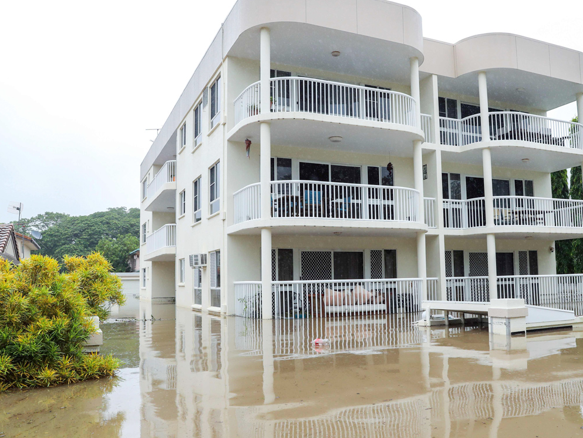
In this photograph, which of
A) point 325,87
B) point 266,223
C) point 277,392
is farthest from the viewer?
point 325,87

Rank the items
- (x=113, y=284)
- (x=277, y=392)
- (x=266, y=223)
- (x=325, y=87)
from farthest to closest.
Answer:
(x=325, y=87) → (x=266, y=223) → (x=113, y=284) → (x=277, y=392)

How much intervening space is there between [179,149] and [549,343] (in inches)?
737

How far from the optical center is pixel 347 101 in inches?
673

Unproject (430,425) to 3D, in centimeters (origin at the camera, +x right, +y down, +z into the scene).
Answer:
(117, 175, 416)

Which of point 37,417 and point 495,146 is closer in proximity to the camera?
point 37,417

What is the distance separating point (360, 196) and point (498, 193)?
25.4ft

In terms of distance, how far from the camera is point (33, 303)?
244 inches

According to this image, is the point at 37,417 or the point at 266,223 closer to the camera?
the point at 37,417

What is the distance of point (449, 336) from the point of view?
10.1m

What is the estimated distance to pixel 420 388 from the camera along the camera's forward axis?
552 cm

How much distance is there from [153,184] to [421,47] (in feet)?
55.1

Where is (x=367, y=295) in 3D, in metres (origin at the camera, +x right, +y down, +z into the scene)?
(2.32, 2.32, 15.04)

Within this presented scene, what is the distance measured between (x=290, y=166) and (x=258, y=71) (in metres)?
3.41

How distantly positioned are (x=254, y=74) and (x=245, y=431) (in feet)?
47.8

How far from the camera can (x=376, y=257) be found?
1858 centimetres

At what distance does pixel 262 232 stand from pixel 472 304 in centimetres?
602

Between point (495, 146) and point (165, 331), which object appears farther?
point (495, 146)

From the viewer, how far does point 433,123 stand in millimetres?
18835

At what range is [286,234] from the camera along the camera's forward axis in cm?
1701

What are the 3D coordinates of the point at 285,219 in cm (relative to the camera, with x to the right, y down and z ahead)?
(-16, 0, 1404)

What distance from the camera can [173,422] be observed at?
14.4ft

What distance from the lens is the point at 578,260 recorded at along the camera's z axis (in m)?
25.3
